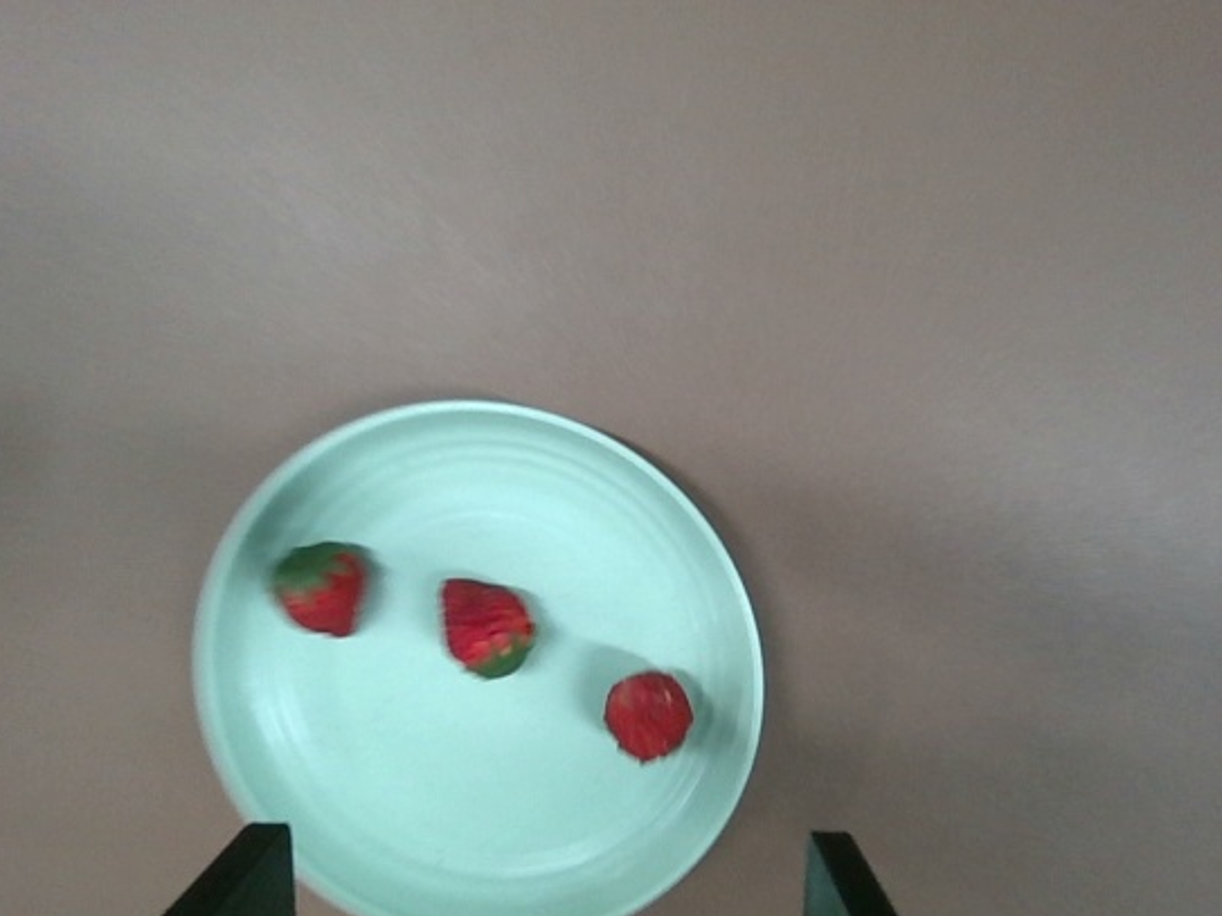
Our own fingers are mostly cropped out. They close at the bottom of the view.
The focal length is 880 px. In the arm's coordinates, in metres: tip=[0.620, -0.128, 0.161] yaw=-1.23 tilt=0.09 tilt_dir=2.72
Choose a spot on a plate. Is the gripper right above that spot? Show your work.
Plate: at (397, 833)
Spot straight below the gripper: (603, 655)
Error right in the image ≈ -0.081 m
Error up in the image ≈ -0.071 m
Image right, in the arm's axes = (cos(yaw), sin(yaw)) = (cos(-1.23), sin(-1.23)) = (0.334, -0.942)
Image up, in the arm's axes = (-sin(yaw), cos(yaw)) = (0.942, 0.334)
Move = error right * image right + error up * image up = -0.081 * (0.334, -0.942) + (-0.071) * (0.942, 0.334) = (-0.094, 0.053) m
Target = tip + move = (0.620, -0.128) + (-0.094, 0.053) = (0.526, -0.075) m
Length of the move = sqrt((-0.094)^2 + 0.053^2) = 0.108 m
Lined up (within 0.02 m)? 0.108 >= 0.02, so no
